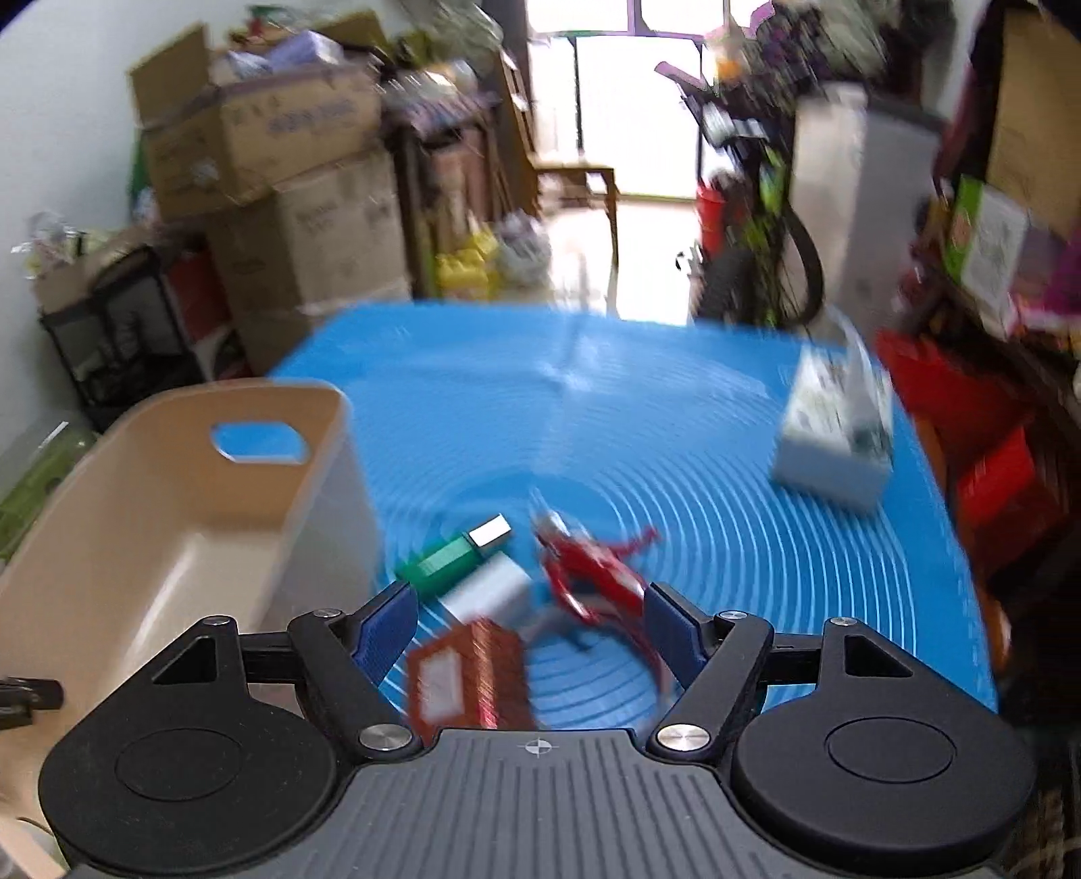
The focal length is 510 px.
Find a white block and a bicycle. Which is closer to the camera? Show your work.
White block: at (489, 588), depth ≈ 26.0 cm
Bicycle: at (756, 224), depth ≈ 80.0 cm
Depths: 26.0 < 80.0
Closer to the camera: white block
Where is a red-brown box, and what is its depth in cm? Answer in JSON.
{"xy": [472, 676], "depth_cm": 20.5}
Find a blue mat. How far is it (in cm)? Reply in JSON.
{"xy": [675, 420], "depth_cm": 40.9}
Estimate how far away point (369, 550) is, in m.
0.285
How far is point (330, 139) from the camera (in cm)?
79.1
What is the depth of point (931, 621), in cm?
24.8
